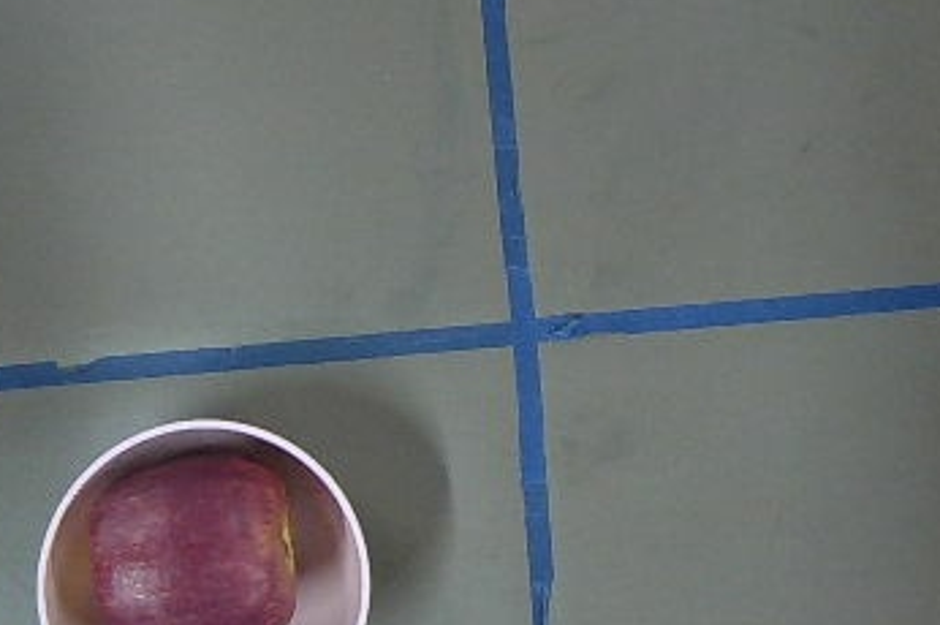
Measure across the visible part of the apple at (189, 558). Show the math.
Physical size ≈ 7.2 cm
Edge pixels: (92, 571), (292, 546)
Apparent size = √((292 - 92)² + (571 - 546)²) = 202 px
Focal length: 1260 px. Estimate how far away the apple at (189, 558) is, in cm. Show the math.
Depth = focal length · physical size / apparent size = 1260 · 7.2 / 202 = 44.9 cm
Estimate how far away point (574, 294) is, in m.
0.52
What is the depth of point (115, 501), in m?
0.46
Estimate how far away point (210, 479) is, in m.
0.47
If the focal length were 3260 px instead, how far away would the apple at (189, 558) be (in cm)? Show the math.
Depth = focal length · physical size / apparent size = 3260 · 7.2 / 202 = 116.2 cm
